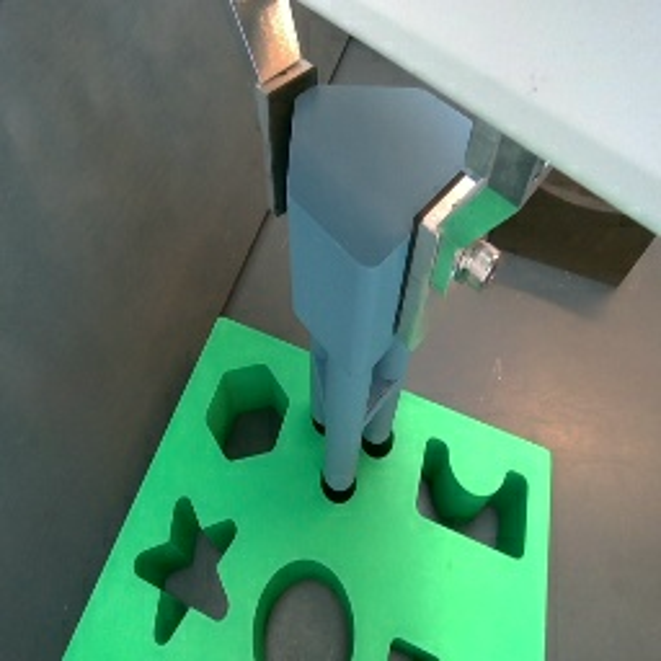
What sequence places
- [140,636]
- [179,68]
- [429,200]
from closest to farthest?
1. [429,200]
2. [140,636]
3. [179,68]

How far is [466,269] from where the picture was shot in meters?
0.129

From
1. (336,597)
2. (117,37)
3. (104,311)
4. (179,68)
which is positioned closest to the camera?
(336,597)

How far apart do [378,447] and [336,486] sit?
0.038 metres

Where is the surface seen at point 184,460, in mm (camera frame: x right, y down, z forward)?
(-85, 59, 247)

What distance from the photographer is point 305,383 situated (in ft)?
0.884

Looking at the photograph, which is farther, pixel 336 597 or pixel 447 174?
pixel 336 597

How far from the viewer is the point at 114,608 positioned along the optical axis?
0.213m

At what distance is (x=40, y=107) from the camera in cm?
26.3

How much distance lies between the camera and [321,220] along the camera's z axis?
13.5 centimetres

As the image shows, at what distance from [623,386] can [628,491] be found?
68mm

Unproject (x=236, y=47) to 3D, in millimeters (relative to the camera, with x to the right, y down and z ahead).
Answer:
(-83, -206, 386)

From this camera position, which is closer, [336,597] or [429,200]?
[429,200]

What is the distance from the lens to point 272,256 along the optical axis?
380 millimetres

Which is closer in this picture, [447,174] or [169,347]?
[447,174]

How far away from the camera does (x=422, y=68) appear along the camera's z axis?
8.1 centimetres

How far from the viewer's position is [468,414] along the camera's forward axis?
1.031 ft

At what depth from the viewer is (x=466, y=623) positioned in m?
0.210

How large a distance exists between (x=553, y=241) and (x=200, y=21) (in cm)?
35.0

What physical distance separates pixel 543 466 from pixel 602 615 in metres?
0.088

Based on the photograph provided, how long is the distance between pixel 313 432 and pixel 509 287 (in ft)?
0.728

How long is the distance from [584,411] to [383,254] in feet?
0.895

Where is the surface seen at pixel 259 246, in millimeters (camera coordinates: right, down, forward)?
(-60, -62, 385)
